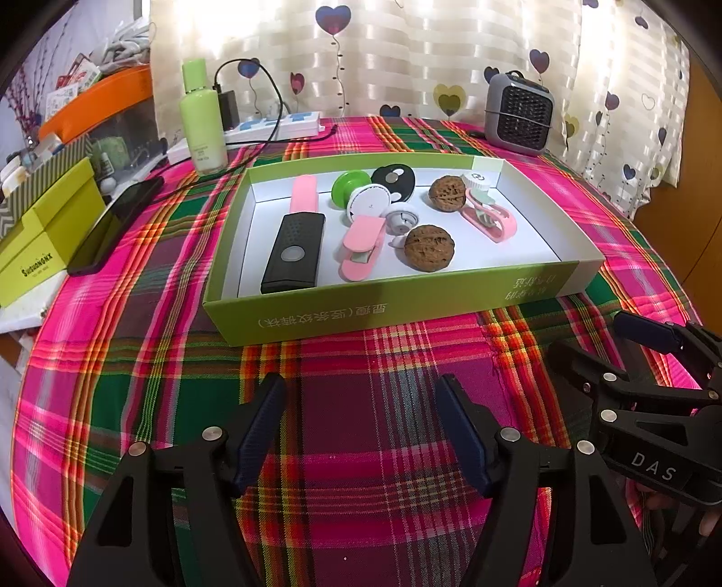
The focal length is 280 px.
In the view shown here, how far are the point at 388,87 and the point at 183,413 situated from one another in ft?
1.876

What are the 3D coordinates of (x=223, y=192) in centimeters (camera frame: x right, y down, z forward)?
(-13.9, -11.7, 23.9)

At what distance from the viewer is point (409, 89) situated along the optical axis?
416 millimetres

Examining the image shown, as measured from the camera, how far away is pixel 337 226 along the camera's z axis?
0.636 ft

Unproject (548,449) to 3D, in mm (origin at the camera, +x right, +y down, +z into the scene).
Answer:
(59, 45, 64)

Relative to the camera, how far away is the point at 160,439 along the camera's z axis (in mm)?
100

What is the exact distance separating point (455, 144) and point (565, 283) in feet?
0.975

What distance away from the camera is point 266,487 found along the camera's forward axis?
0.092m

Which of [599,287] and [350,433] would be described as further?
[599,287]

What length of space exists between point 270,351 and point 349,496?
0.078m

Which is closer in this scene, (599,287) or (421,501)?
(421,501)

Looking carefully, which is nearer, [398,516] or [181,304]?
[398,516]

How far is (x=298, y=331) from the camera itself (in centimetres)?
13.0

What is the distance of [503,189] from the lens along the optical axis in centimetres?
23.1

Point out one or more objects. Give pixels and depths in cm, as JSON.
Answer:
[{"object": "lotion bottle", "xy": [203, 121], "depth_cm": 22.5}, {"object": "power strip", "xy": [275, 123], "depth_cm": 32.6}]

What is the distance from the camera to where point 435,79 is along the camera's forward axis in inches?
15.94

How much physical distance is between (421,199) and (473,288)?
0.402 feet

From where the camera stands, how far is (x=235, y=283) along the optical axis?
0.149 m
